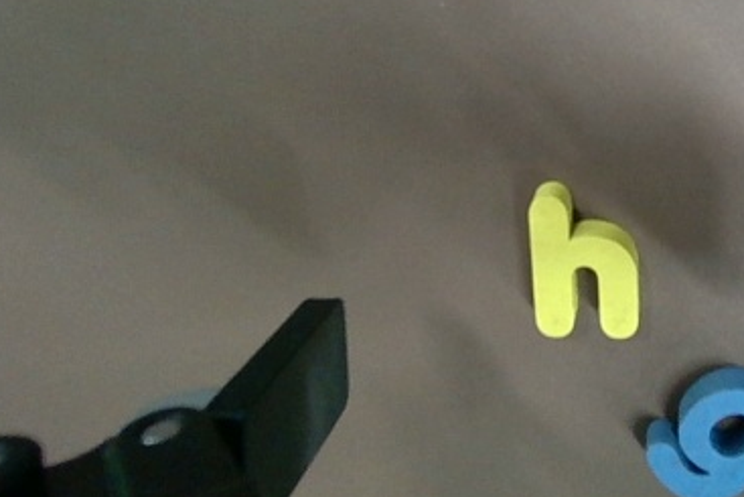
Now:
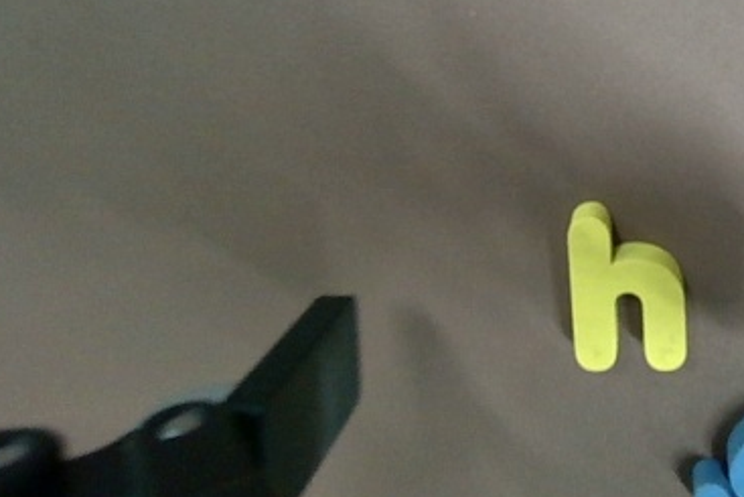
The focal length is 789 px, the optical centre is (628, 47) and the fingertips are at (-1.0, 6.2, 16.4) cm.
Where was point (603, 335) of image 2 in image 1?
[562, 305]
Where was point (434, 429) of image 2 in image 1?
[407, 389]
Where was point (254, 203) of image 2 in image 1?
[243, 179]
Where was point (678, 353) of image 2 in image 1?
[631, 323]
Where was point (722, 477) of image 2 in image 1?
[672, 436]
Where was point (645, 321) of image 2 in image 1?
[601, 293]
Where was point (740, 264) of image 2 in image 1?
[693, 243]
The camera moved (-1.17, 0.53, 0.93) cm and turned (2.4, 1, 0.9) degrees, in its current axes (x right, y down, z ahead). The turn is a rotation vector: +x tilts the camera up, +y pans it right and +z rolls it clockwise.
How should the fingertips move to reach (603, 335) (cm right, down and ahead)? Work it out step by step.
In image 1: (562, 305)
Lens distortion: small
Corrected for the turn = (562, 305) rotated by (-2.4, -1, -0.9) degrees = (551, 344)
Parallax in x = 551 - 603 = -52 px
Pixels from centre = 551 - 628 = -77 px
Depth = (focal length * move right - pixels from centre * move ahead) / parallax = (789 * (-1.17) - (-77) * 0.93) / (-52) = (-923.13 - (-71.61)) / (-52) = -851.52 / (-52) = 16.4 cm
Right of the camera = (x - centre x) * depth / focal length = (603 - 628) * 16.4 / 789 = -0.5 cm
Down from the camera = (y - centre y) * depth / focal length = (335 - 47) * 16.4 / 789 = 6.0 cm
From the fingertips = (right, down, depth) - fingertips = (-0.5, 6.0, 16.4) - (-1.0, 6.2, 16.4) = (0.5, -0.2, 0.0) cm
Is that point where the fingertips would close? yes
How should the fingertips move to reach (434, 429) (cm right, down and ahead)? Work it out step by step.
In image 1: (407, 389)
Lens distortion: small
Corrected for the turn = (407, 389) rotated by (-2.4, -1, -0.9) degrees = (393, 435)
Parallax in x = 393 - 434 = -41 px
Pixels from centre = 393 - 628 = -235 px
Depth = (focal length * move right - pixels from centre * move ahead) / parallax = (789 * (-1.17) - (-235) * 0.93) / (-41) = (-923.13 - (-218.55)) / (-41) = -704.58 / (-41) = 17.2 cm
Right of the camera = (x - centre x) * depth / focal length = (434 - 628) * 17.2 / 789 = -4.2 cm
Down from the camera = (y - centre y) * depth / focal length = (429 - 47) * 17.2 / 789 = 8.3 cm
From the fingertips = (right, down, depth) - fingertips = (-4.2, 8.3, 17.2) - (-1.0, 6.2, 16.4) = (-3.2, 2.1, 0.8) cm
Is that point where the fingertips would close? no
